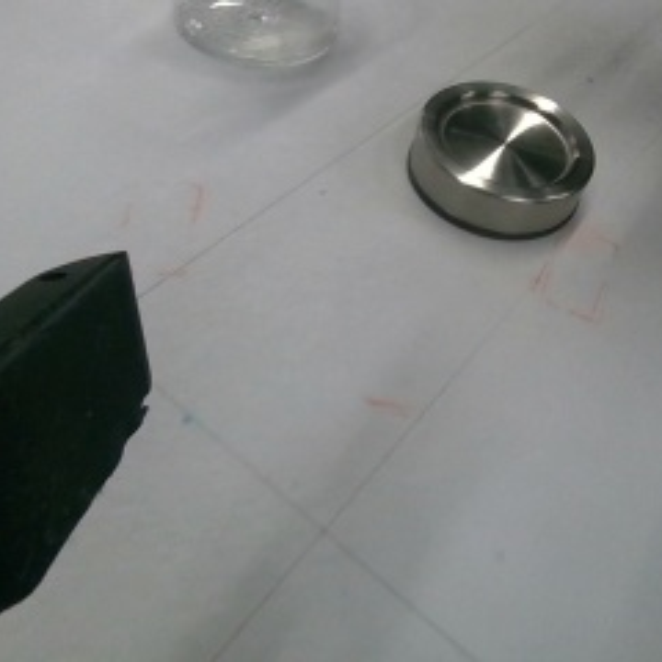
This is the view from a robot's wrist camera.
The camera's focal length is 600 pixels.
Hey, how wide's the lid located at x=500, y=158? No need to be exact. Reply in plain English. The span of the lid located at x=500, y=158 from edge to edge is 67 millimeters.
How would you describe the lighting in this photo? Dim and soft, with diffuse shadows
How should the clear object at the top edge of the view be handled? Gently, as it may be breakable
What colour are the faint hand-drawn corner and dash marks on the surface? The faint corner and dash marks are reddish-orange.
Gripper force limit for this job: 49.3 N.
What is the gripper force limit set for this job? 49.3 N
